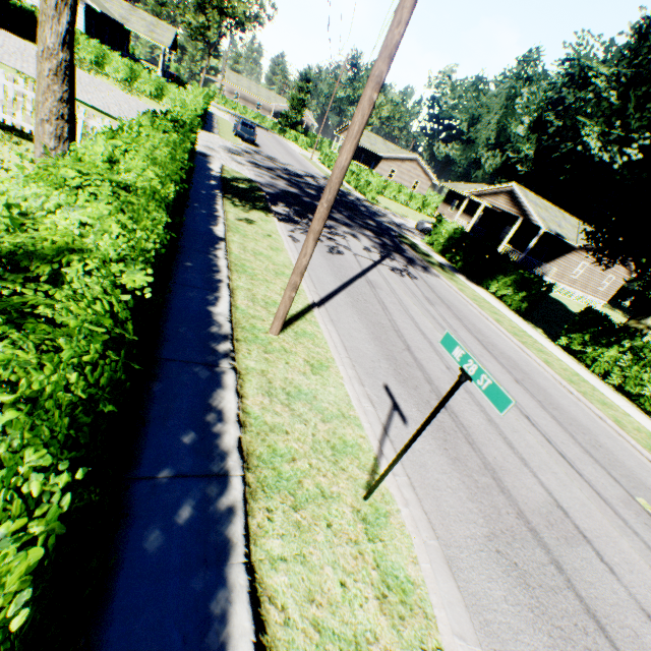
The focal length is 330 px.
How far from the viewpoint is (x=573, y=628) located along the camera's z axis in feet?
12.6

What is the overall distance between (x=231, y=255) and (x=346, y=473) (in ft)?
20.2

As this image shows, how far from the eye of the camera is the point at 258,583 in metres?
2.89

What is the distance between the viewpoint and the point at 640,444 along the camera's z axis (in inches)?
356

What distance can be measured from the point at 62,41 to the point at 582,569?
13093 mm

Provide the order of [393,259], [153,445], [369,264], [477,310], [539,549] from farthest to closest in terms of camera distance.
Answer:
[393,259] → [477,310] → [369,264] → [539,549] → [153,445]

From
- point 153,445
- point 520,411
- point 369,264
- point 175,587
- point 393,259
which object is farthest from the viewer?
point 393,259

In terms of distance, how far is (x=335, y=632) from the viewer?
282 centimetres

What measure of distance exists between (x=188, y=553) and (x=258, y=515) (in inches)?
28.4

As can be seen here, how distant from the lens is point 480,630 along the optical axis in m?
3.40

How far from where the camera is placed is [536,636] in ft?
11.7

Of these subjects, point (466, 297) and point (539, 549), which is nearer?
point (539, 549)

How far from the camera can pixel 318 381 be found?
18.2 feet

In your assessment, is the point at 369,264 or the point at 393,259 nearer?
the point at 369,264

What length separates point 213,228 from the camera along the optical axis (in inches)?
370

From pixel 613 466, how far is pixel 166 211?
1065 cm

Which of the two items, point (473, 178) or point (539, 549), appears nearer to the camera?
point (539, 549)

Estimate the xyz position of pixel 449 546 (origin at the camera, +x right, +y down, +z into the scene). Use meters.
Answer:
(1.55, 2.78, 4.09)

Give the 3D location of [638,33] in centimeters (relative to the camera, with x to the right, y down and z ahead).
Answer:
(965, -902, 1004)

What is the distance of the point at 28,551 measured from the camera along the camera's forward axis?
108 cm

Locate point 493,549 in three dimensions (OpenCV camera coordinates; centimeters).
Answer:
(223, 297, 431)

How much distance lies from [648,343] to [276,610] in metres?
15.3

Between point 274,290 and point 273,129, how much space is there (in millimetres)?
69807
